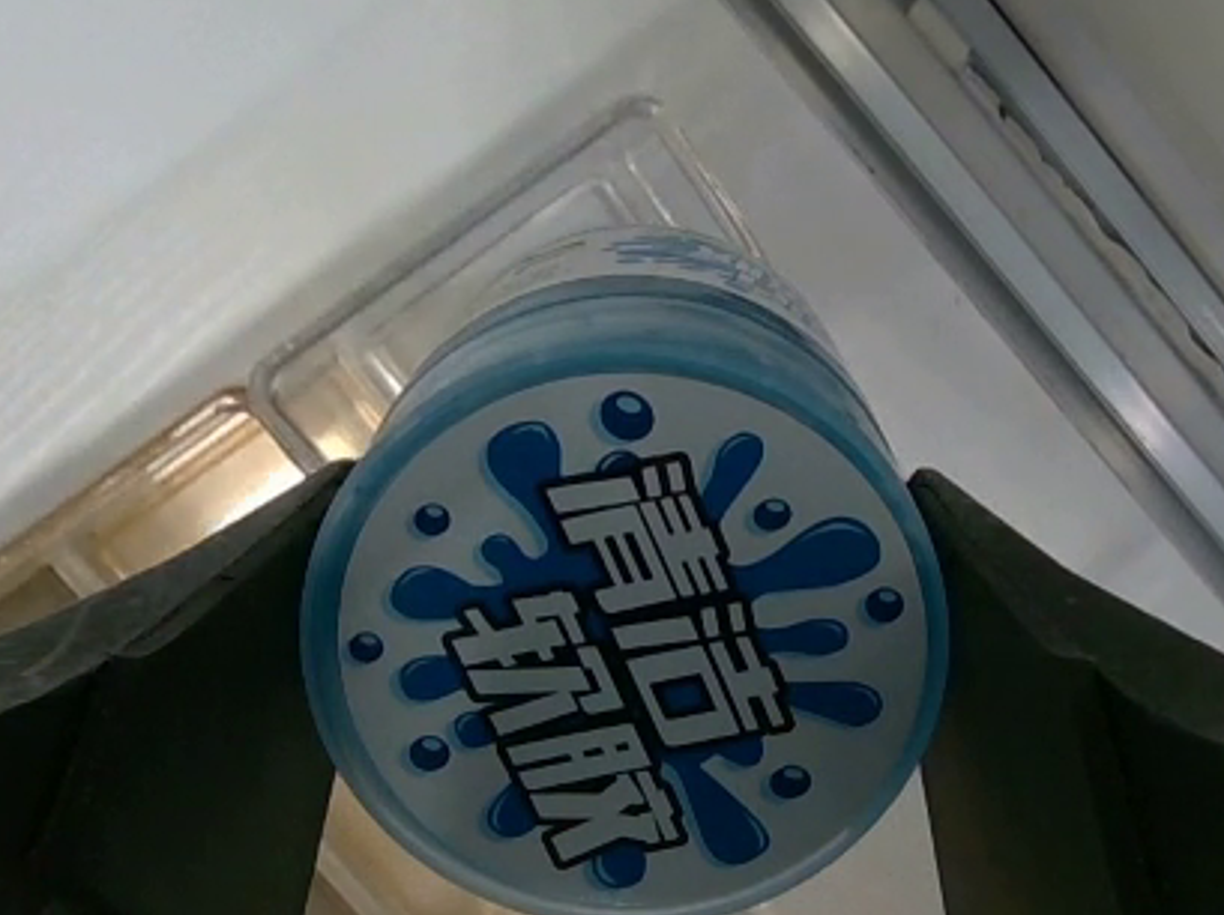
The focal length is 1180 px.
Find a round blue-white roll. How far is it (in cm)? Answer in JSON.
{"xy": [623, 620], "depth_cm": 11.6}
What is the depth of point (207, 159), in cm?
24.3
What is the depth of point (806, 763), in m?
0.12
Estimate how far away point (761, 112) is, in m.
0.25
